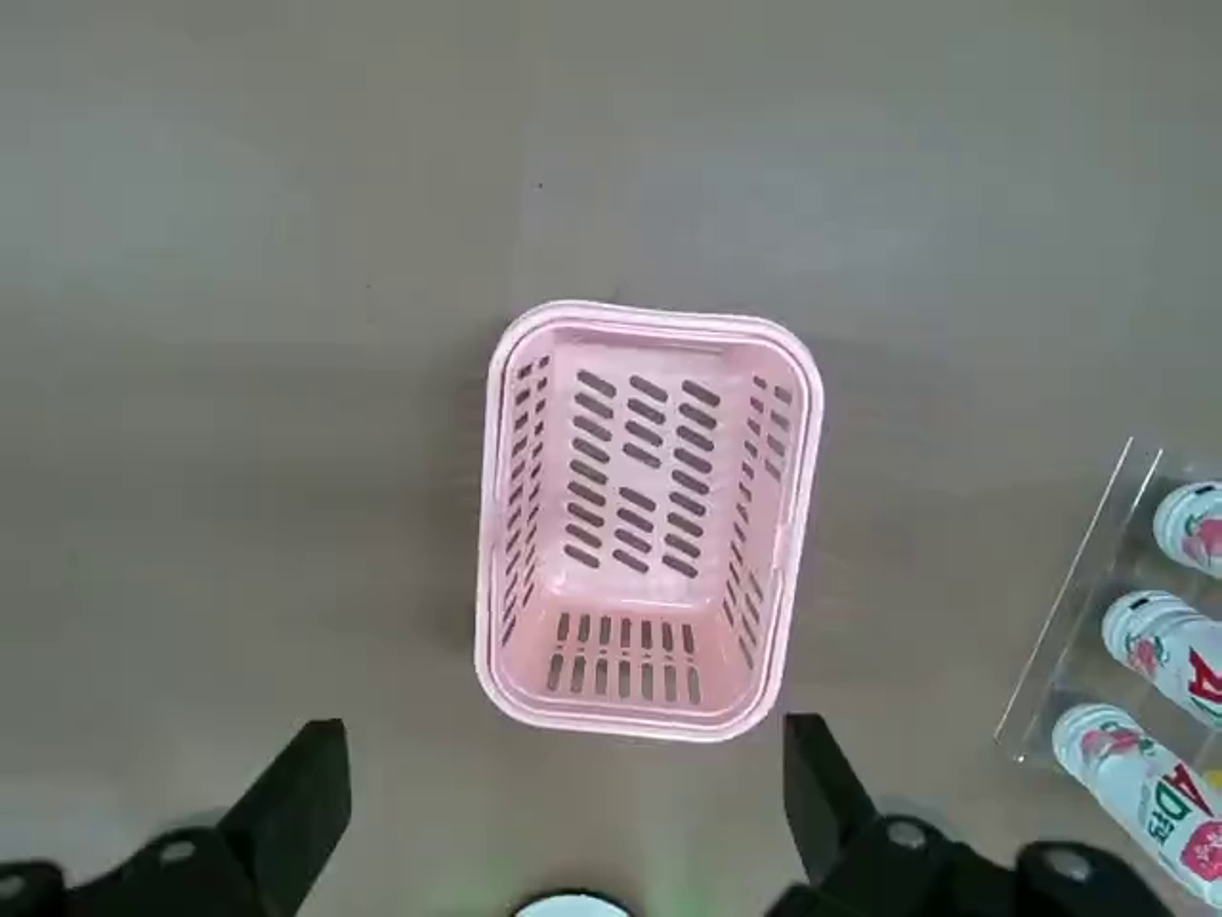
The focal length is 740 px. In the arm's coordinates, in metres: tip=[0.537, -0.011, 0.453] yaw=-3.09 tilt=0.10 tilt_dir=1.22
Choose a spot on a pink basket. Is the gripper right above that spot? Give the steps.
Pink basket: pixel (652, 438)
Spot straight below the gripper: (627, 413)
Error right in the image ≈ 0.020 m
Error up in the image ≈ -0.020 m
Image right, in the arm's axes = (cos(yaw), sin(yaw)) = (cos(-3.09), sin(-3.09)) = (-0.999, -0.052)
Image up, in the arm's axes = (-sin(yaw), cos(yaw)) = (0.052, -0.999)
Move = error right × image right + error up × image up = 0.020 × (-0.999, -0.052) + (-0.020) × (0.052, -0.999) = (-0.021, 0.019) m
Goal = tip + move = (0.537, -0.011) + (-0.021, 0.019) = (0.516, 0.008) m
Length of the move = √((-0.021)² + 0.019²) = 0.028 m
Lined up (within 0.02 m)? 0.028 ≥ 0.02, so no
